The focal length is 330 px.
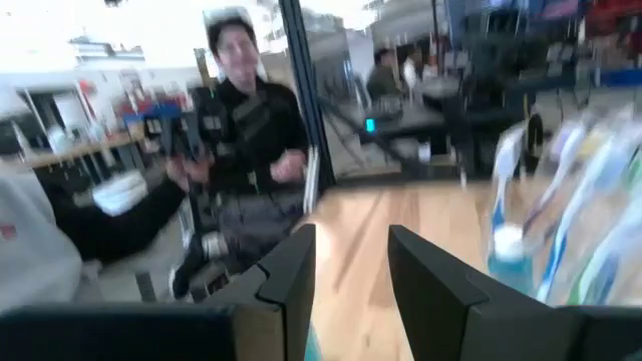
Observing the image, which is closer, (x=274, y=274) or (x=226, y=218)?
(x=274, y=274)

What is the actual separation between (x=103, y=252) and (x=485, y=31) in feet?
2.983

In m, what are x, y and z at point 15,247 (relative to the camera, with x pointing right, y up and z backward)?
(-0.588, -0.126, -0.622)

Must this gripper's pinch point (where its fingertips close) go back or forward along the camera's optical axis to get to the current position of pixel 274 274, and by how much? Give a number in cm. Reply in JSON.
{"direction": "back", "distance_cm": 3.9}

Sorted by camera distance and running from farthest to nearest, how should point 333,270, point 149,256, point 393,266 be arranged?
point 149,256 → point 333,270 → point 393,266

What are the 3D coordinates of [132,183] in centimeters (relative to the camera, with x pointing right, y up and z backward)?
(-153.2, -1.3, -263.1)

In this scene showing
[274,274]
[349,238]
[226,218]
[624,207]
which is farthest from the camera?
[226,218]

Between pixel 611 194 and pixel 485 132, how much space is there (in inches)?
18.17

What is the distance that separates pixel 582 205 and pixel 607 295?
57 millimetres

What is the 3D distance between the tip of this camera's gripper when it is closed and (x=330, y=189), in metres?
0.677

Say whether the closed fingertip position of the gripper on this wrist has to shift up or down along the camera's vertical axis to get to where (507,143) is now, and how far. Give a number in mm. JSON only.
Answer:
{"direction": "up", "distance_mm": 49}

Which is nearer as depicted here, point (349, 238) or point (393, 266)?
point (393, 266)

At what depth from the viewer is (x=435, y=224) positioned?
52.4 centimetres

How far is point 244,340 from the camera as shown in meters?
0.041

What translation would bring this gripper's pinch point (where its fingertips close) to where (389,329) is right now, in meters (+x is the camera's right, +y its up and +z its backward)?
(0.059, -0.133, -0.222)

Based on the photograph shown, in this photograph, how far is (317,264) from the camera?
1.572 feet

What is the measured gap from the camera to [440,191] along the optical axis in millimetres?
643

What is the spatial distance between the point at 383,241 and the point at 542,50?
1.170 feet

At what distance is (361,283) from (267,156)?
0.541m

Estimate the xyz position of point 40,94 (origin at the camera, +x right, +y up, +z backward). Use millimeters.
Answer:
(-2369, 731, -2724)

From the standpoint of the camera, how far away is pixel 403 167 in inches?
27.89

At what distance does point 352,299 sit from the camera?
1.277 ft

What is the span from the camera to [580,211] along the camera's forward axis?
0.216 meters

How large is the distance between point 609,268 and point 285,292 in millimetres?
225

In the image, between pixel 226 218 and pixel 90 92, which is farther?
pixel 90 92

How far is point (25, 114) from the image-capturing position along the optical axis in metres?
2.594

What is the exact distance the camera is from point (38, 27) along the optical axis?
9.162ft
